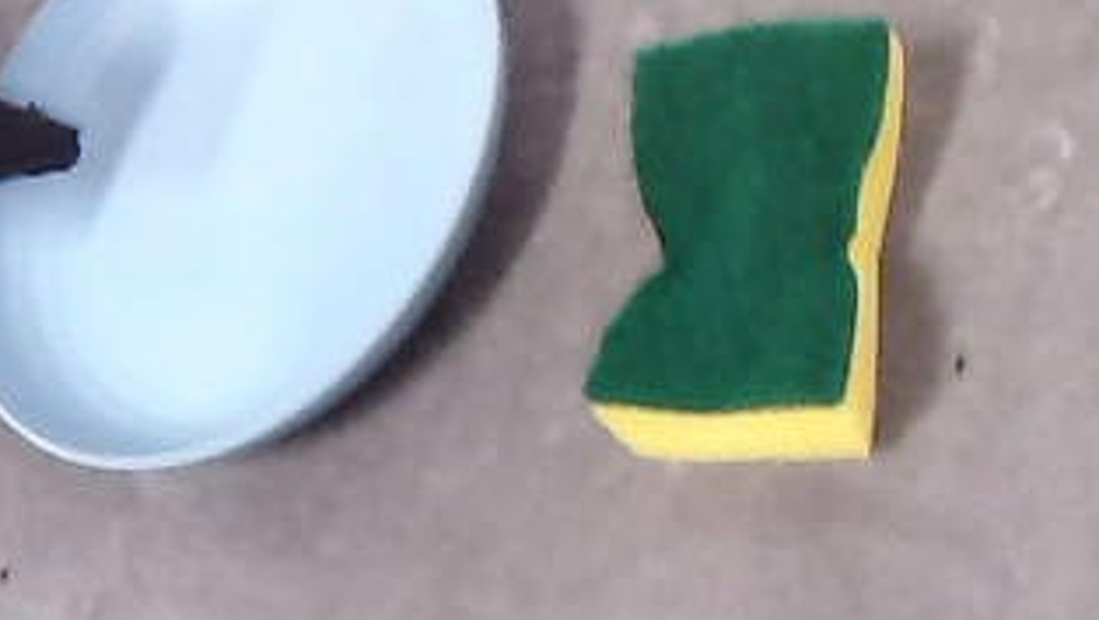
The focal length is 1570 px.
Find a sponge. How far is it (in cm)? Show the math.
Pixel: (750, 236)
Edge pixels: (727, 459), (765, 23)
Size in pixels = sqrt((765 - 727)^2 + (459 - 23)^2) = 438 px
Real size ≈ 10.5 cm
Depth = focal length * real size / size in pixels = 1570 * 10.5 / 438 = 37.6 cm
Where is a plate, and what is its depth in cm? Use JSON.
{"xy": [236, 145], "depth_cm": 48.4}
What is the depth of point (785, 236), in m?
0.362
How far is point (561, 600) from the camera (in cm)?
39.7
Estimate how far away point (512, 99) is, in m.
0.450
